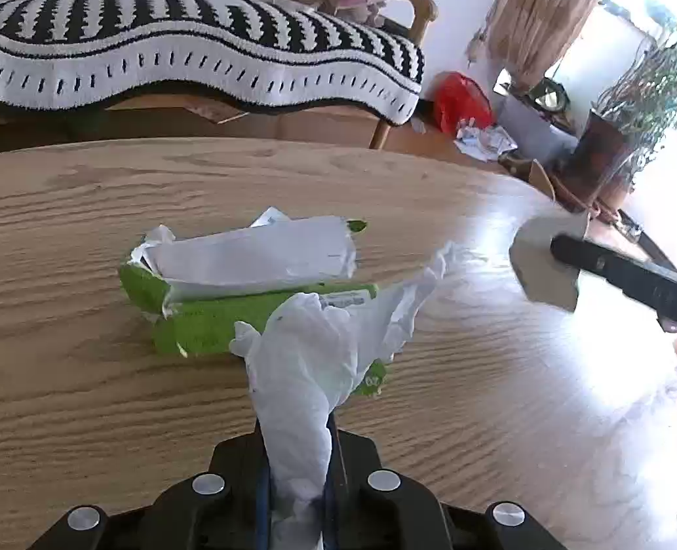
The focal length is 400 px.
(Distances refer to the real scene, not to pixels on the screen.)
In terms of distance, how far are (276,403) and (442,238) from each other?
28.1cm

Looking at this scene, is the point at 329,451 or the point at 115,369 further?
the point at 115,369

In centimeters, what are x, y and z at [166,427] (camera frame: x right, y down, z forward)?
(-7.3, 6.5, 15.3)

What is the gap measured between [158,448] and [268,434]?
8.7 centimetres

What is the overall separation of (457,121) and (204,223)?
2144 mm

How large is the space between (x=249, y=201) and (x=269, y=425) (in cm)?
21.9

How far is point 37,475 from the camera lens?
0.113m

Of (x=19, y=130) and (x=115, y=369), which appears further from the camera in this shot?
(x=19, y=130)

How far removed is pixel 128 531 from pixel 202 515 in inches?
0.66

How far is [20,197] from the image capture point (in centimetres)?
20.8

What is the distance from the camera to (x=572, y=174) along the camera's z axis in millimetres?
2197

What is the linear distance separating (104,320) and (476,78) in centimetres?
253.6

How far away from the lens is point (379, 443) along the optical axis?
186 millimetres

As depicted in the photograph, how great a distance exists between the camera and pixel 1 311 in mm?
153

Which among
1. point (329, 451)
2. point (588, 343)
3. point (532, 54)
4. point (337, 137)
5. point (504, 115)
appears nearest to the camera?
point (329, 451)

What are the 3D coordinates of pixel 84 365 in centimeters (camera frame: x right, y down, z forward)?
(-11.6, 4.0, 15.6)

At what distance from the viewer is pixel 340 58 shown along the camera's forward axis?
835 mm

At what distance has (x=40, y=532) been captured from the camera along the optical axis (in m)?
0.098

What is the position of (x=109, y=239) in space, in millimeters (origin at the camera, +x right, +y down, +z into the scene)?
(-135, -23, 213)

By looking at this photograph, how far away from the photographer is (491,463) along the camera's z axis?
0.199m

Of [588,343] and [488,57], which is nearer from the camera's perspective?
[588,343]

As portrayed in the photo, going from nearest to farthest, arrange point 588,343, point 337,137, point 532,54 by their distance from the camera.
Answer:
point 588,343, point 337,137, point 532,54

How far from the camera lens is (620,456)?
0.794ft
